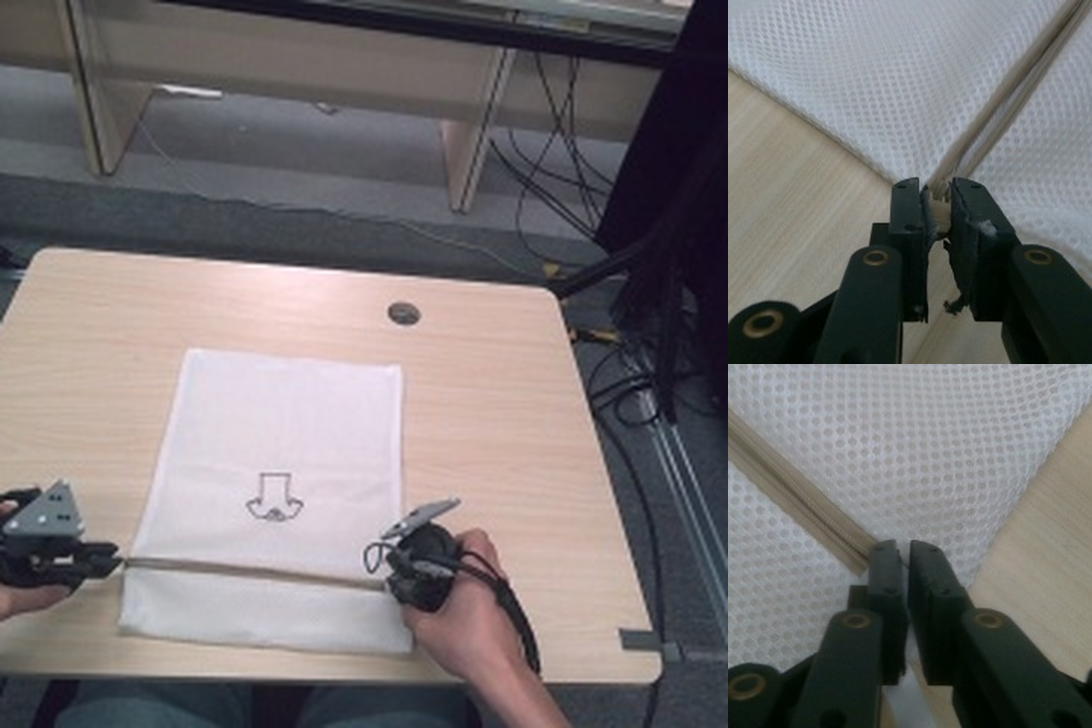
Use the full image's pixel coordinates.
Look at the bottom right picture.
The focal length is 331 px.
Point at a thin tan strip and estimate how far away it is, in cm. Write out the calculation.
Position in the image: (757, 455)
Opposite edges: (742, 472), (768, 443)
Apparent size = sqrt((768 - 742)^2 + (472 - 443)^2) = 39 px
True size: about 1.2 cm
Distance from the camera = focal length * true size / apparent size = 331 * 1.2 / 39 = 10.2 cm
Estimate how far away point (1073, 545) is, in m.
0.129
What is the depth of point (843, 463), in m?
0.099
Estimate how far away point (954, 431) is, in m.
0.103
